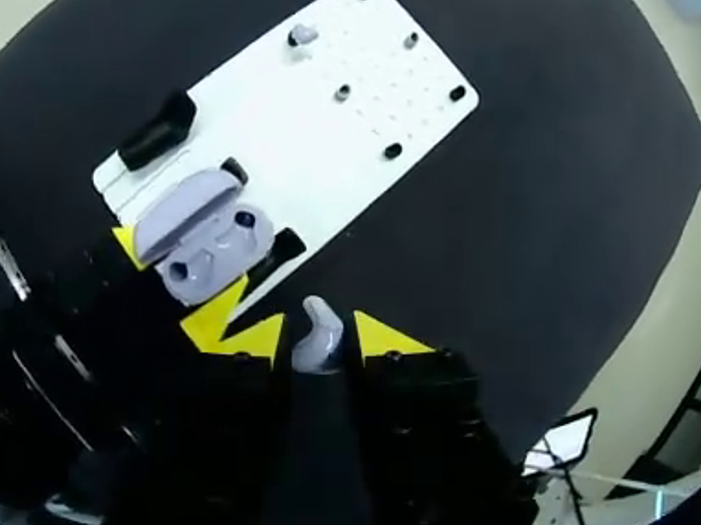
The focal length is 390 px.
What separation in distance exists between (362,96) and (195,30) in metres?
0.15

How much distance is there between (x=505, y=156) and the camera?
0.32 m

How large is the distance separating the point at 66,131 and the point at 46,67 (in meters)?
0.07

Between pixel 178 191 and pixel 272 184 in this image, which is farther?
pixel 272 184

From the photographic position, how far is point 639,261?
364 millimetres

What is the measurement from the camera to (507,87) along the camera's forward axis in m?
0.31

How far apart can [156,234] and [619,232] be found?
0.43 metres

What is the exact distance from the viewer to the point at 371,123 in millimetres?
289

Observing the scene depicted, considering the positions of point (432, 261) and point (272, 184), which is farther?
point (432, 261)

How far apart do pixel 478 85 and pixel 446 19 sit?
70 mm

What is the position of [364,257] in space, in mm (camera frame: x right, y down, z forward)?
(10, -3, 299)

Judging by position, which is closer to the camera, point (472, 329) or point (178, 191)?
point (178, 191)

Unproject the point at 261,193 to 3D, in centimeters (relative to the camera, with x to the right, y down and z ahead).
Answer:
(-6.5, -5.0, 27.7)

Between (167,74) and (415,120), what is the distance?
0.21 metres

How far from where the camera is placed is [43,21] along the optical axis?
0.22m

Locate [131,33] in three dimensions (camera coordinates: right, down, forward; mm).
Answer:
(-186, -183, 246)

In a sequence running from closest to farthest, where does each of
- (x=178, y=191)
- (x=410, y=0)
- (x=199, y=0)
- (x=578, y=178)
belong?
(x=178, y=191)
(x=199, y=0)
(x=410, y=0)
(x=578, y=178)

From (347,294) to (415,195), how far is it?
0.308 ft

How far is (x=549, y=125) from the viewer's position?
325 millimetres

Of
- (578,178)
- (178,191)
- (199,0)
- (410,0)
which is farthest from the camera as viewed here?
(578,178)

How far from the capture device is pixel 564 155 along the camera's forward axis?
0.33 meters

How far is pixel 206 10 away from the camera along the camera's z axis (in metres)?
0.26

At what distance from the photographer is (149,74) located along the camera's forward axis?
254 millimetres
